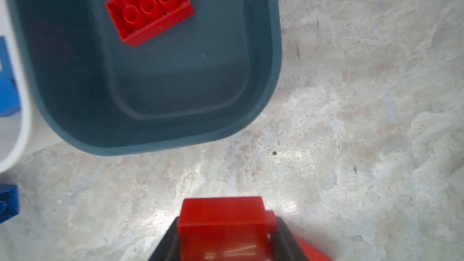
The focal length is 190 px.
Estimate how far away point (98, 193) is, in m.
0.20
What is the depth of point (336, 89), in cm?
17.7
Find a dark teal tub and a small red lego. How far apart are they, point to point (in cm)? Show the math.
Dark teal tub: at (175, 91), depth ≈ 18.2 cm
Small red lego: at (153, 5), depth ≈ 15.8 cm
Difference in the image plane ≈ 6.5 cm
Depth difference = 18.2 - 15.8 = 2.4 cm
Total distance = √(difference in the image plane² + depth difference²) = √(6.5² + 2.4²) = 6.9 cm
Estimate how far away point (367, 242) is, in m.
0.19
